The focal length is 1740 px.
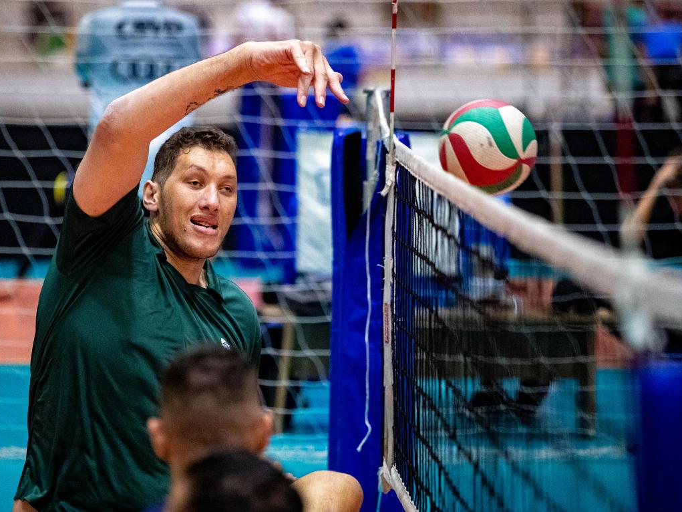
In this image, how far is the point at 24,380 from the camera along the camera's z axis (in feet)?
36.8

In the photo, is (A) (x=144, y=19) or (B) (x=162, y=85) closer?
(B) (x=162, y=85)

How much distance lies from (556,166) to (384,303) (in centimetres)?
1128

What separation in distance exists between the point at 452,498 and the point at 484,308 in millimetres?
1475

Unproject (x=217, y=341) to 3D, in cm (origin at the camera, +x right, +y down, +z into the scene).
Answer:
(-33, 23, 473)

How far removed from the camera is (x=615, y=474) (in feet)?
18.0

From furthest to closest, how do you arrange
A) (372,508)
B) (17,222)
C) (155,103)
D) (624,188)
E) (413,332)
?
(17,222) → (624,188) → (372,508) → (413,332) → (155,103)

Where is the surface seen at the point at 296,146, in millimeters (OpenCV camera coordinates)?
(-316, -788, 12507)

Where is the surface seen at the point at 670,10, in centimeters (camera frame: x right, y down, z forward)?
(340, -253, 1801)

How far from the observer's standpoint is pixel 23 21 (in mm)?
21461

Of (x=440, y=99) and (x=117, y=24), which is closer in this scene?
(x=117, y=24)

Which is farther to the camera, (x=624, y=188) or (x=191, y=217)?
(x=624, y=188)

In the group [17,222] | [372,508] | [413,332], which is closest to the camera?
[413,332]

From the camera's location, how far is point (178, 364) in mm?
3089

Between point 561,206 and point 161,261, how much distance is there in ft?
41.5

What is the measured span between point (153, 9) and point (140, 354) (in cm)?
886

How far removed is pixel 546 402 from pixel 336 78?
1.02 metres

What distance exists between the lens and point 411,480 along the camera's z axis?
201 inches

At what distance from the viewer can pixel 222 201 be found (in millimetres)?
4820

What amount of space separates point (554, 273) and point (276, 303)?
7.02m

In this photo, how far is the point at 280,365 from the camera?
9.66 metres

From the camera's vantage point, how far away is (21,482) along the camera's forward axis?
4448mm

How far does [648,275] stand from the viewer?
2.12m
